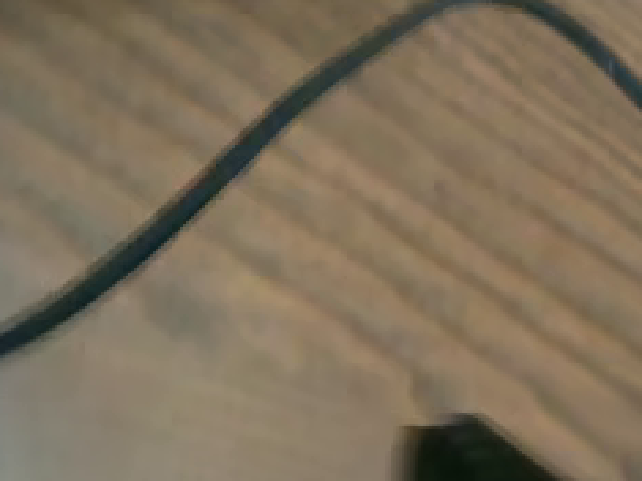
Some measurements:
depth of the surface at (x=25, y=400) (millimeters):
188
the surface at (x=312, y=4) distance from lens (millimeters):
199
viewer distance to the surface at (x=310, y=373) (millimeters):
226
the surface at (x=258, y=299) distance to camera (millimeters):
212
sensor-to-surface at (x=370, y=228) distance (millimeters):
224
